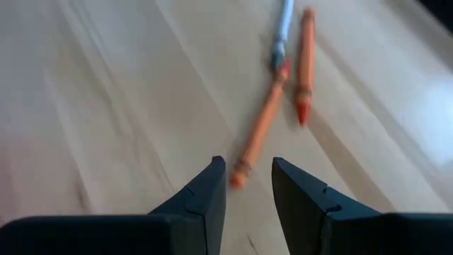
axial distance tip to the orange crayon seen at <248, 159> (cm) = 2.1
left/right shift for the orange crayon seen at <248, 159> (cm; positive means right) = -0.1
